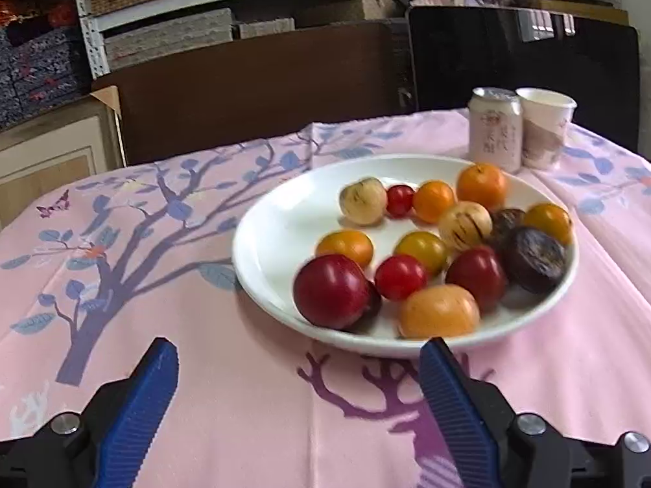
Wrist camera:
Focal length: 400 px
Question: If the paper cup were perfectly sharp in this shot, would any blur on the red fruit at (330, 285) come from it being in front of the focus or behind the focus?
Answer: in front of the focus

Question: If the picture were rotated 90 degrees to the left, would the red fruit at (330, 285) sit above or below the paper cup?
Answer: below

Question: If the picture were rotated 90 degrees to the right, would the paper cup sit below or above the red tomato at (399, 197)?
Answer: below

